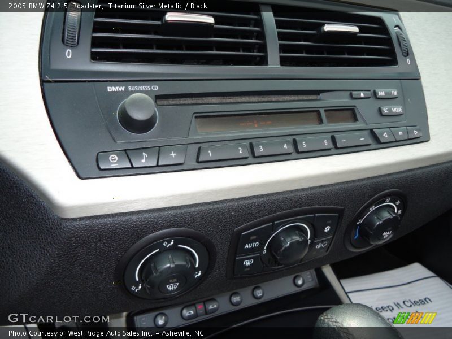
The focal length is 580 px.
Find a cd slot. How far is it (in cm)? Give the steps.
Location: (234, 98)
Endpoints: (155, 100), (319, 95)
Apparent size = √((319 − 155)² + (100 − 95)²) = 164 px
Physical size ≈ 11.8 cm
Depth = focal length × physical size / apparent size = 580 × 11.8 / 164 = 41.7 cm
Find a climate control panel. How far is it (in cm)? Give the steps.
Location: (282, 240)
Endpoints: (229, 260), (340, 218)
Apparent size = √((340 − 229)² + (260 − 218)²) = 119 px
Physical size ≈ 9.0 cm
Depth = focal length × physical size / apparent size = 580 × 9.0 / 119 = 43.9 cm
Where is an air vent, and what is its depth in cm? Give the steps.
Location: (331, 44)
Endpoints: (277, 31), (392, 47)
Apparent size = √((392 − 277)² + (47 − 31)²) = 116 px
Physical size ≈ 9.2 cm
Depth = focal length × physical size / apparent size = 580 × 9.2 / 116 = 46.0 cm
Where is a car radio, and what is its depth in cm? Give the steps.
Location: (230, 122)
Endpoints: (58, 128), (425, 114)
Apparent size = √((425 − 58)² + (128 − 114)²) = 367 px
Physical size ≈ 25.7 cm
Depth = focal length × physical size / apparent size = 580 × 25.7 / 367 = 40.6 cm
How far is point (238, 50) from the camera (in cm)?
43.1
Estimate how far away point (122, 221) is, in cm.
37.7
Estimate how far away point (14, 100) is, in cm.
35.7
